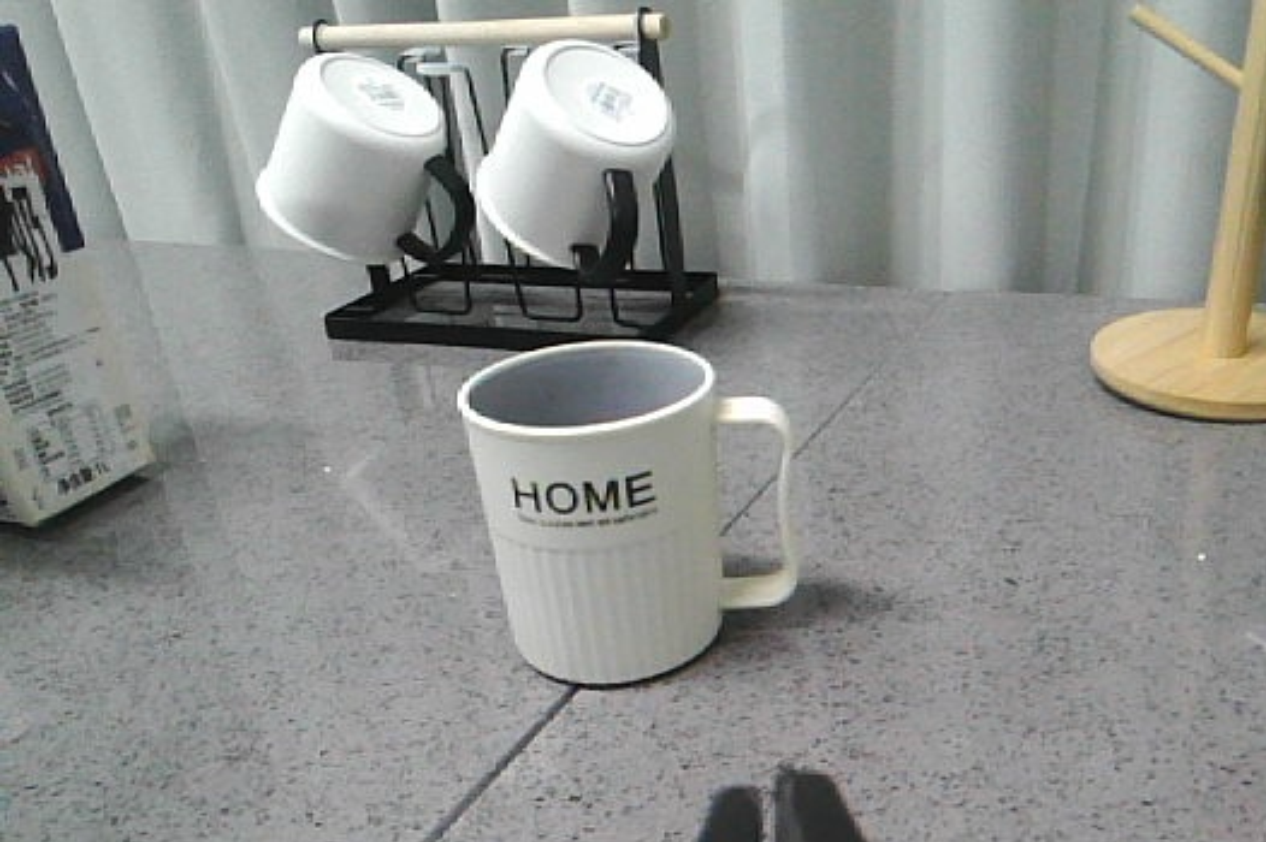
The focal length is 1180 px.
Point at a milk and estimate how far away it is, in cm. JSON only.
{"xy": [68, 338], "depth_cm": 51.6}
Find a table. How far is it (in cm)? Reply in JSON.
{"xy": [1156, 674], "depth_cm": 38.9}
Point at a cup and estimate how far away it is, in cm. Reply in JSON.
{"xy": [602, 511], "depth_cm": 36.5}
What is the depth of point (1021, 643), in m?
0.408
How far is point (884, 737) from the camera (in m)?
0.368
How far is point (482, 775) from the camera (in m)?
0.362
